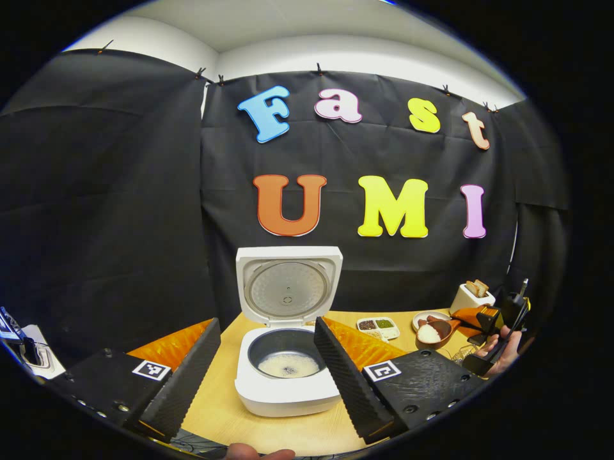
> Tell me how far into the scene the spot at pixel (154, 122) sits, measured from the camera. Report lengths in cm.
52.7
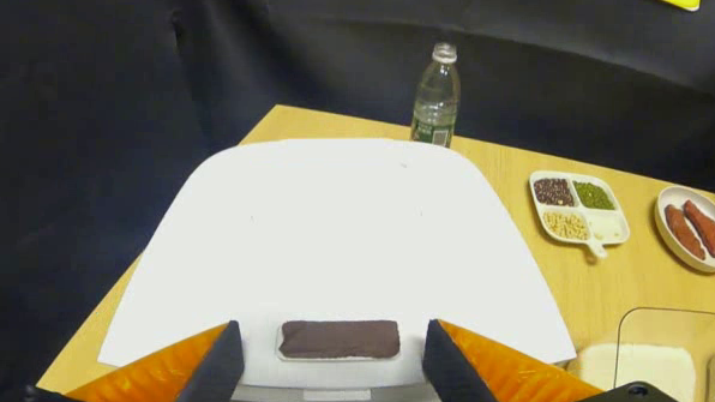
> Tell me how far into the scene the spot at pixel (502, 12) sits, measured from the camera. Report lengths in cm.
52.9
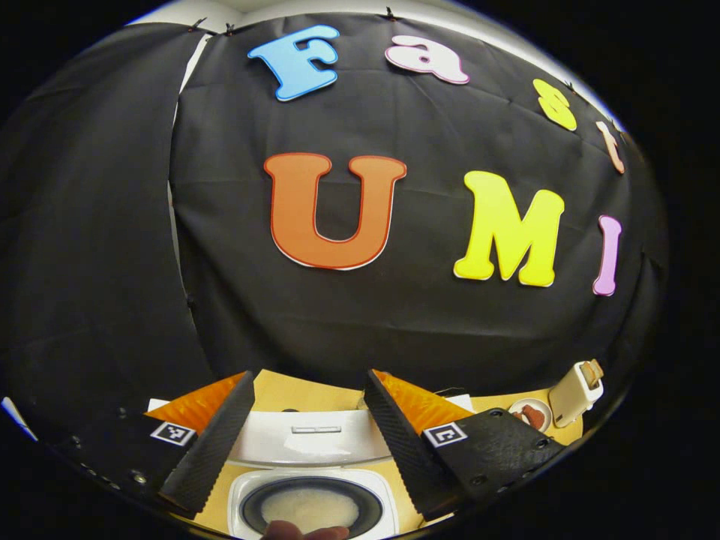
> Tell me how far into the scene the spot at pixel (355, 360) sits, measured from the camera. Report lengths in cm.
57.4
